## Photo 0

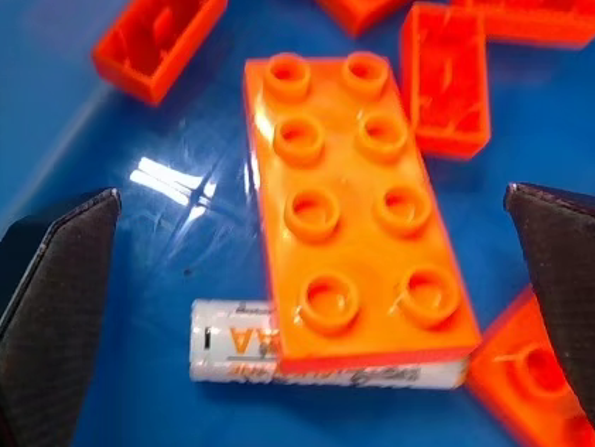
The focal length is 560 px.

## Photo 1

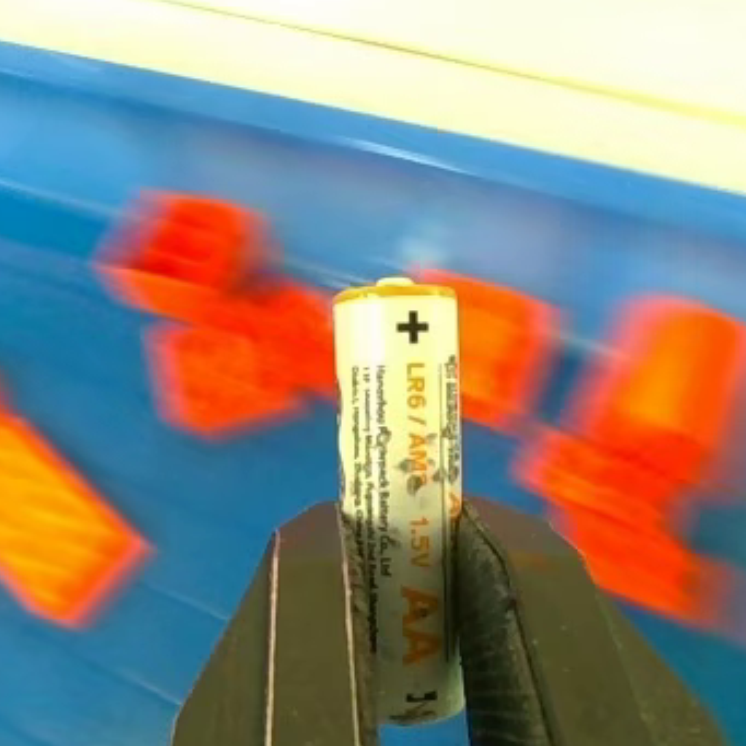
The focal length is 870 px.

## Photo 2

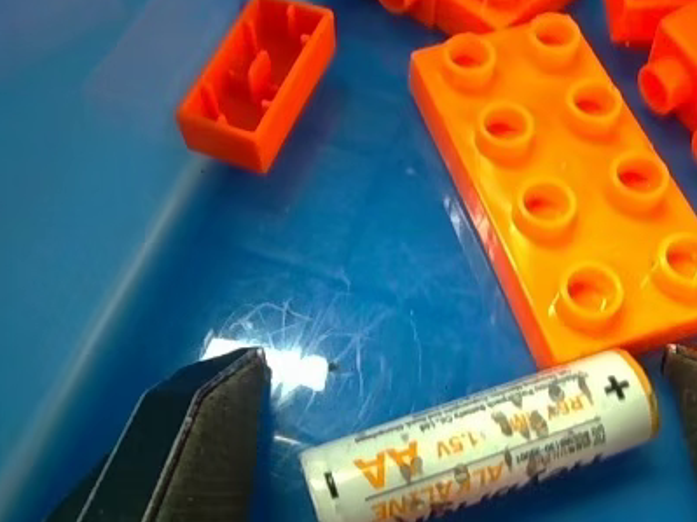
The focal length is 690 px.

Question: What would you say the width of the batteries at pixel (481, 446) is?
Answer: 1.3 cm

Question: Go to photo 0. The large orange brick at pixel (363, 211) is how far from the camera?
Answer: 10.3 cm

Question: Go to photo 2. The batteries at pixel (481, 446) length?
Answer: 4.8 cm

